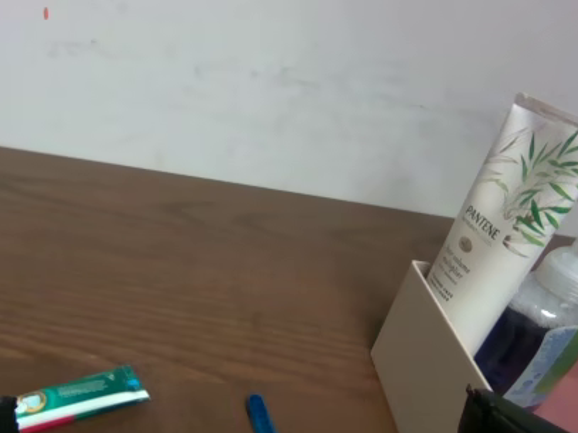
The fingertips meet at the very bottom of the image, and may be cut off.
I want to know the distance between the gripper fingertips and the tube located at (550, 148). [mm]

About 234mm

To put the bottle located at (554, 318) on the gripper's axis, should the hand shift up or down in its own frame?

Down

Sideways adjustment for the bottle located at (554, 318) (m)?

Right 0.197m

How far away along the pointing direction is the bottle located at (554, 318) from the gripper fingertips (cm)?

About 16.3cm

